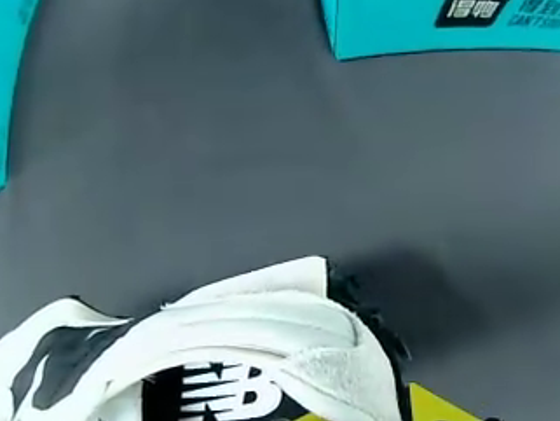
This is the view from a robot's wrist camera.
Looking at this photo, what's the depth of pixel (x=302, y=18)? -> roughly 12.7in
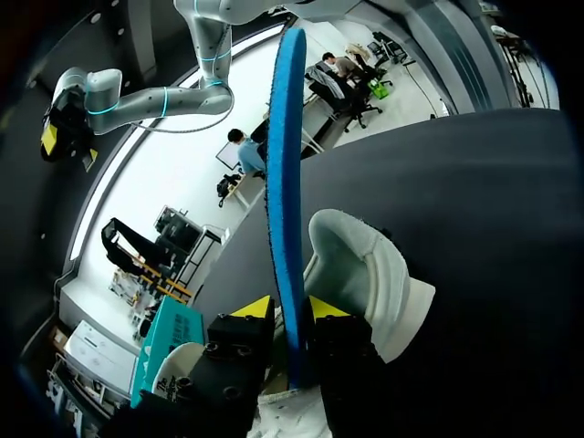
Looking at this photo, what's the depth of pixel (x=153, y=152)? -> roughly 90.7in
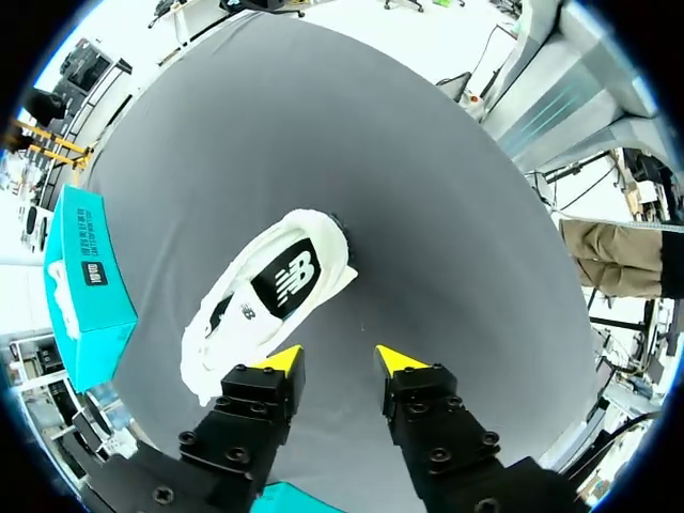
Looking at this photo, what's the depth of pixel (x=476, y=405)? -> roughly 9.7in
